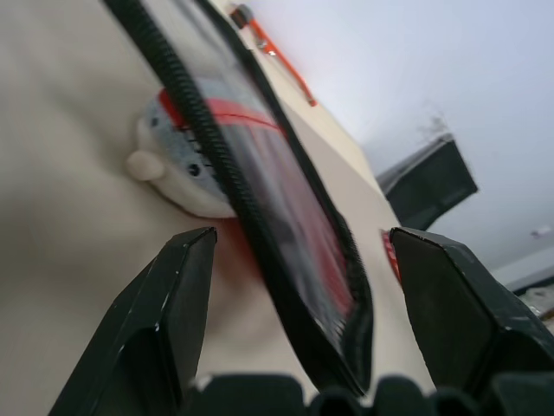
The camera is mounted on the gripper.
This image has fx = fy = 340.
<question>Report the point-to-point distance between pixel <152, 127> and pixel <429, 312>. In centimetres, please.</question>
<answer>13.6 cm.</answer>
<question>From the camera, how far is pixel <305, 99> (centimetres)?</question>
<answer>65.5 cm.</answer>
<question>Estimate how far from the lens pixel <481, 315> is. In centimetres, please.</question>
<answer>6.2 cm.</answer>
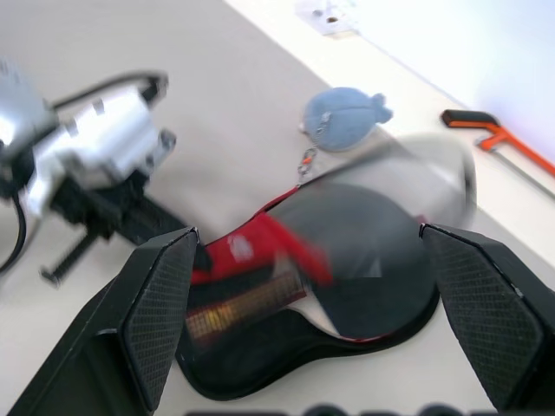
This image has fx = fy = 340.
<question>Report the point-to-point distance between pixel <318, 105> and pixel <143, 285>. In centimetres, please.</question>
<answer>38.3 cm.</answer>
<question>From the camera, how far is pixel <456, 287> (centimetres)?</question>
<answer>8.7 cm.</answer>
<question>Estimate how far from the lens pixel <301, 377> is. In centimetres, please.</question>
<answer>26.6 cm.</answer>
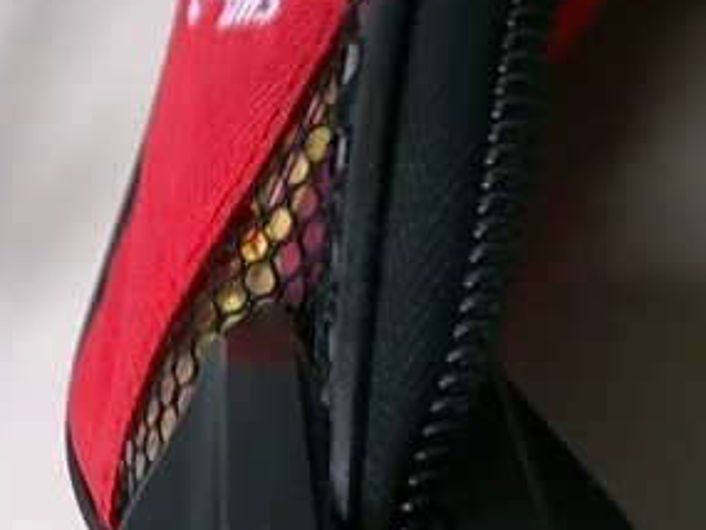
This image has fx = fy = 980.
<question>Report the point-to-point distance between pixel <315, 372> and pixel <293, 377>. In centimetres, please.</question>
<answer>0.2 cm.</answer>
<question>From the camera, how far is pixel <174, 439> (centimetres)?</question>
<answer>7.1 cm.</answer>
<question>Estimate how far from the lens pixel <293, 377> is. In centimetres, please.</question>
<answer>7.5 cm.</answer>
